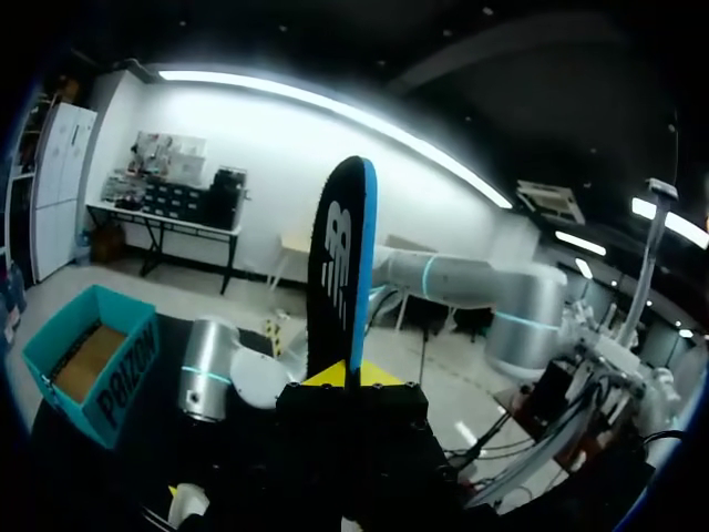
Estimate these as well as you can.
Question: The spot at (213, 303) further away than the spot at (455, 261)? (Y/N)
Answer: Y.

Question: From where this photo was taken, how far away is the spot at (430, 285)?
Answer: 1.4 feet.

Question: How far is the spot at (438, 420) from me, looking through this camera?
Answer: 5.2 feet.

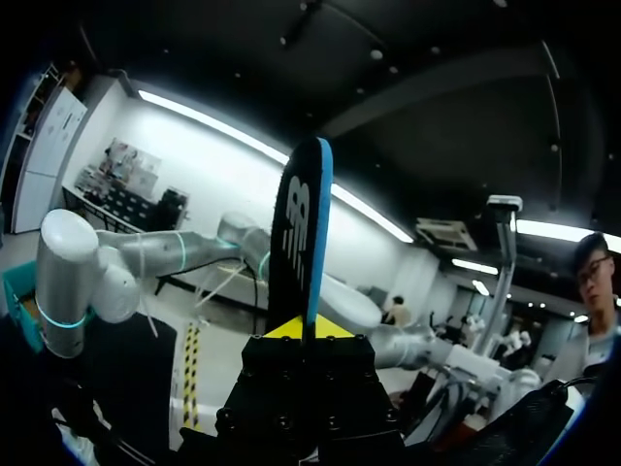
Question: The spot at (256, 172) further away than the spot at (348, 264)? (Y/N)
Answer: N.

Question: From where this photo was taken, how far away is the spot at (232, 370)?
Answer: 5.1 feet.

Question: How far is the spot at (375, 216) from me, looking through this camera?
Answer: 12.3 feet.

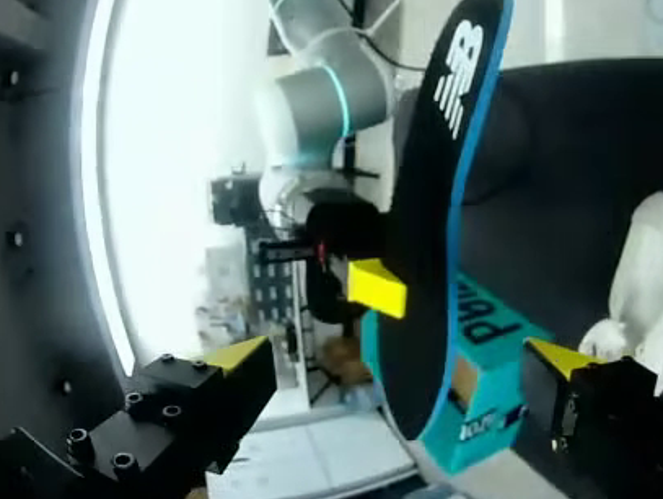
Question: The spot at (562, 38) further away than the spot at (129, 251)? (Y/N)
Answer: N.

Question: From where this photo was taken, how far away is the spot at (393, 59)?
Answer: 7.6 feet.

Question: How far is the spot at (298, 289) from me, looking through this camera?
Answer: 9.5 feet.

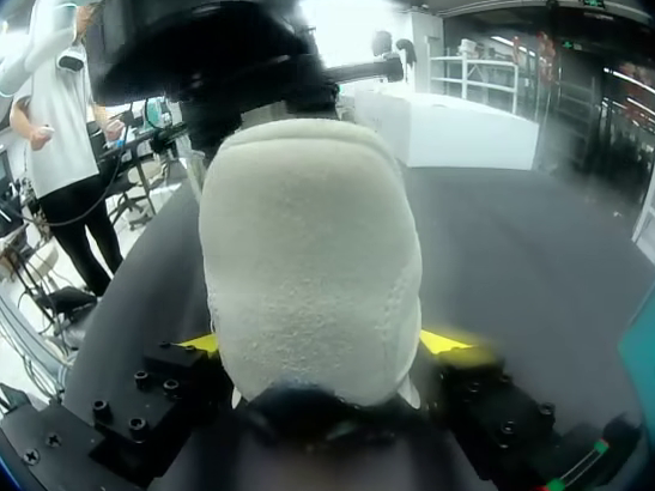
Question: The spot at (437, 60) further away than the spot at (351, 248)? (Y/N)
Answer: Y.

Question: From where this photo was taken, how far away is the spot at (180, 322)?
Answer: 0.5 feet.

Question: How far is the spot at (368, 289) from me, looking through this camera?
Answer: 0.2 feet.

